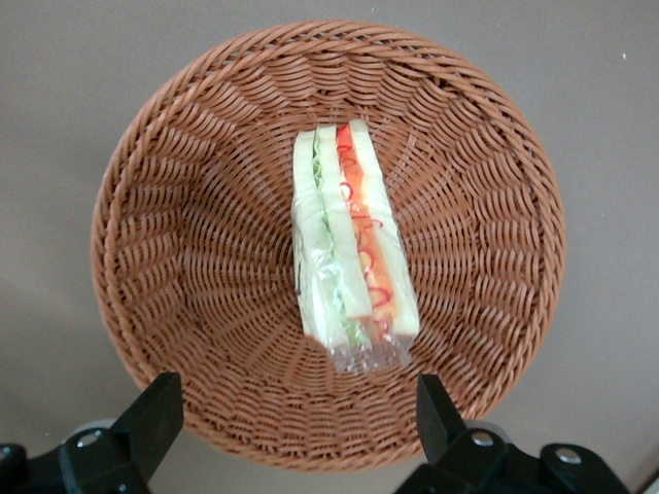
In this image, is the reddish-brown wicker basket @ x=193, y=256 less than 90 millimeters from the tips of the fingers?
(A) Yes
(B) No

(B)

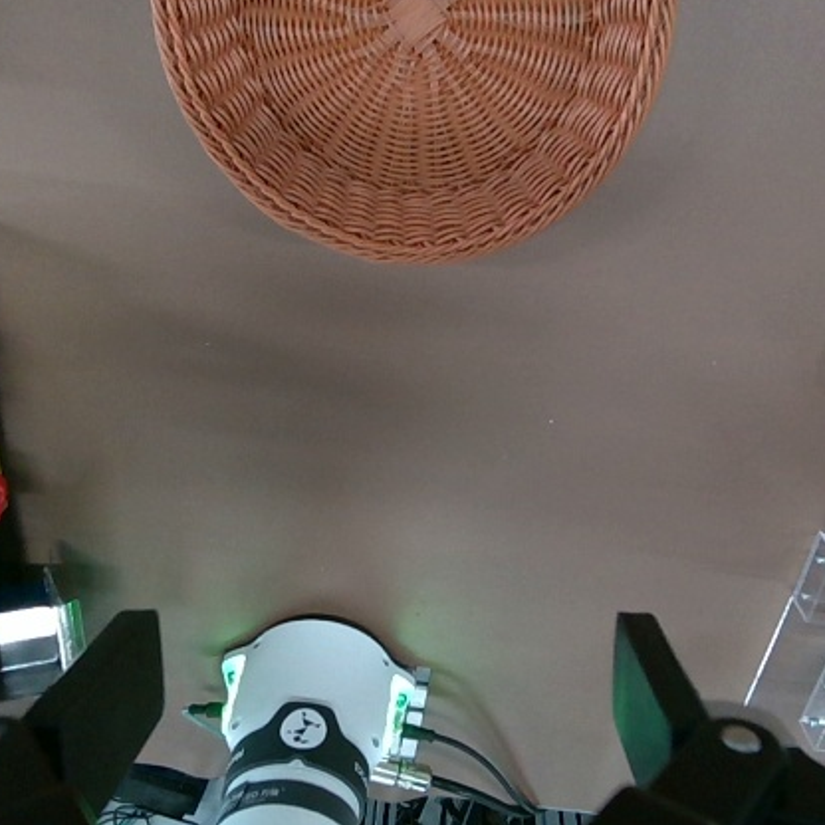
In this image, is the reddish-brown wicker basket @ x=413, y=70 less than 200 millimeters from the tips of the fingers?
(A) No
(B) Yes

(A)

